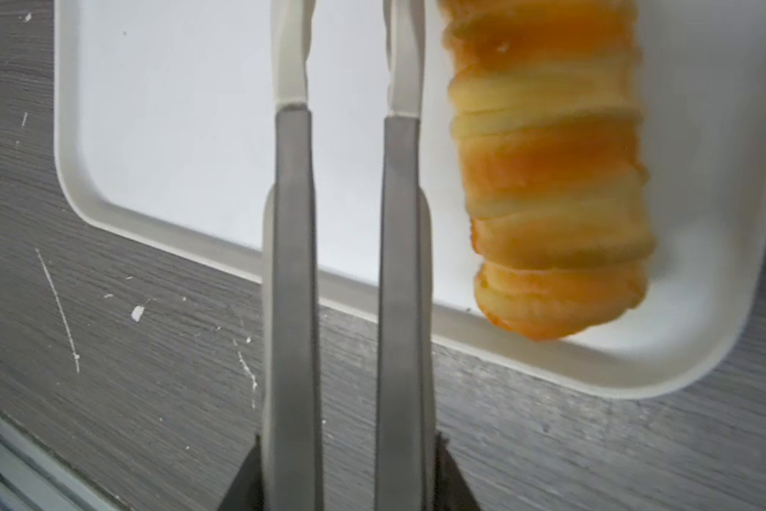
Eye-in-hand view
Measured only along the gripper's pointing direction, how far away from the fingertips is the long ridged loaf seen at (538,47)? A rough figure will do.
0.07 metres
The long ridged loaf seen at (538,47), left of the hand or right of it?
Right
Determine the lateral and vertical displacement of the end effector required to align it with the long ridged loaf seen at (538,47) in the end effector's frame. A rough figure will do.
0.05 metres to the right, 0.06 metres up
